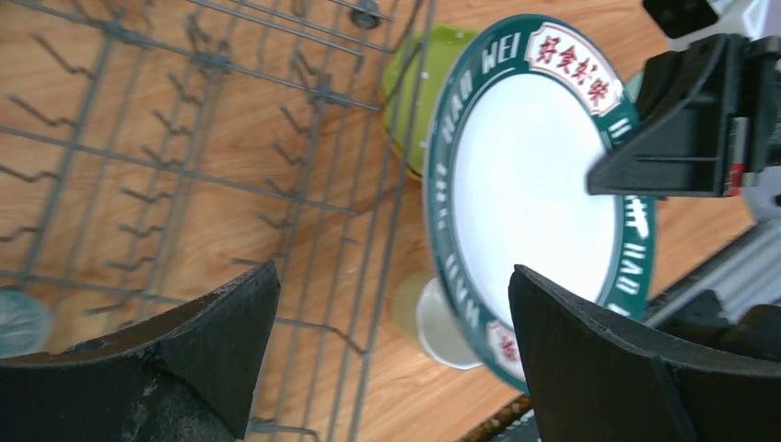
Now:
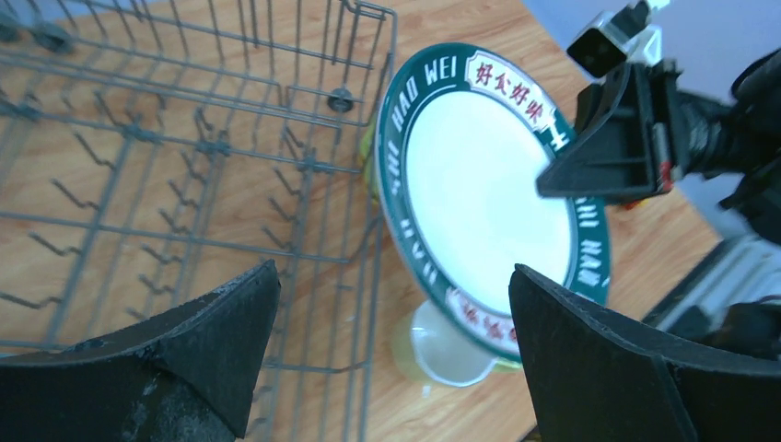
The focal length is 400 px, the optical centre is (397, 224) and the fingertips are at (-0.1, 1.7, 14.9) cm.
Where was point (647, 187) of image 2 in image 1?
[712, 192]
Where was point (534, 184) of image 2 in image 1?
[584, 179]
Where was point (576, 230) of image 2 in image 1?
[625, 235]
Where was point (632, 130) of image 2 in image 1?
[707, 119]
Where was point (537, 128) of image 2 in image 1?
[597, 111]
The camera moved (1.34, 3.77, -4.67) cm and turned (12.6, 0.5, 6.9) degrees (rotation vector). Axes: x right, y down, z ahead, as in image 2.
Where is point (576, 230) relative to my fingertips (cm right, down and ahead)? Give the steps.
Match in image 1: (625, 235)
Lens distortion: small
With the camera's turn undone = (625, 235) rotated by (-12.6, -0.5, -6.9) degrees = (631, 296)
Disparity in y = 296 - 230 = 66 px
Pixels from centre = 296 - 224 = 72 px
Depth = (focal length × move down - pixels from centre × move ahead) / disparity = (400 × 3.77 - 72 × (-4.67)) / 66 = (1508 - (-336.24)) / 66 = 1844.24 / 66 = 27.9 cm
Right of the camera = (x - centre x) × depth / focal length = (576 - 397) × 27.9 / 400 = 12.5 cm
Down from the camera = (y - centre y) × depth / focal length = (230 - 224) × 27.9 / 400 = 0.4 cm
From the fingertips = (right, down, depth) - fingertips = (12.5, 0.4, 27.9) - (-0.1, 1.7, 14.9) = (12.6, -1.3, 13.0) cm
Between the fingers? no
